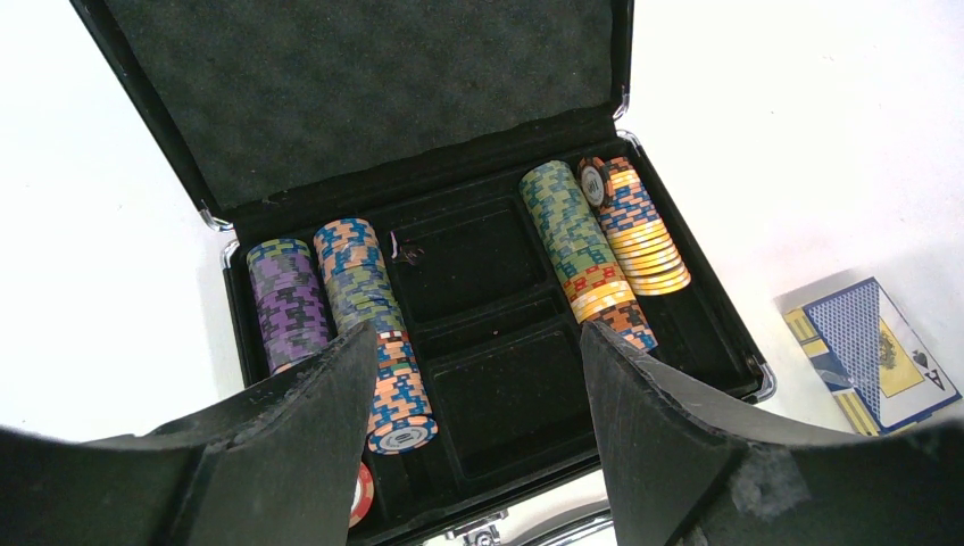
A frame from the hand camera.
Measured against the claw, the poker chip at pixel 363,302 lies left.
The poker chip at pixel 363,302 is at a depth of 29.2 centimetres.
